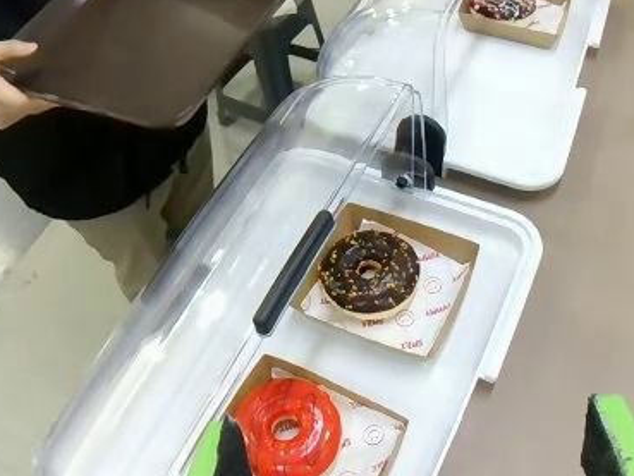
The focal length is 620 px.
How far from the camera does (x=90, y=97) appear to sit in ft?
1.65

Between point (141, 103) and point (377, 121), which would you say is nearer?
point (141, 103)

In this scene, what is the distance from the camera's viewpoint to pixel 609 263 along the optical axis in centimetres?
62.8

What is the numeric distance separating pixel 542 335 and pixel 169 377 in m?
0.36

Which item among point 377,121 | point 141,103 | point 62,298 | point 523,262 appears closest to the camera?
point 141,103

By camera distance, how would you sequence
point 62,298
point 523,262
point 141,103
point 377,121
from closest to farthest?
point 141,103, point 523,262, point 377,121, point 62,298

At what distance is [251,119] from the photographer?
2.10 meters

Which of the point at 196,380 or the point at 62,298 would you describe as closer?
the point at 196,380

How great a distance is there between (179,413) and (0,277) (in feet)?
4.97

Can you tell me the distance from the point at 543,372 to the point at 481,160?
0.26 m

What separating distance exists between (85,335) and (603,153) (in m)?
1.42

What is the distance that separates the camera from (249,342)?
569mm

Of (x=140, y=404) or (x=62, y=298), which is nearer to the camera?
(x=140, y=404)

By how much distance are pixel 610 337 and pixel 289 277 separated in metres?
0.36

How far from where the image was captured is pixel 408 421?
0.53m

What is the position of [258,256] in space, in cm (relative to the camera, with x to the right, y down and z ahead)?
(-5.9, 1.9, 63.0)

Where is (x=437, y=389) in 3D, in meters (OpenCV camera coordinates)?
(0.108, 0.136, 0.543)

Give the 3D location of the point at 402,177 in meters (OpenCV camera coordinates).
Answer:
(0.091, -0.064, 0.655)

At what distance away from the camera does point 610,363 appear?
556mm

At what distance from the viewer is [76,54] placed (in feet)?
1.77

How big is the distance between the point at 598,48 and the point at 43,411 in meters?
1.53

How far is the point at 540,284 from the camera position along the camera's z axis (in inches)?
24.16

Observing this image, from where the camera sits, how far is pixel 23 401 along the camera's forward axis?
1.54 meters
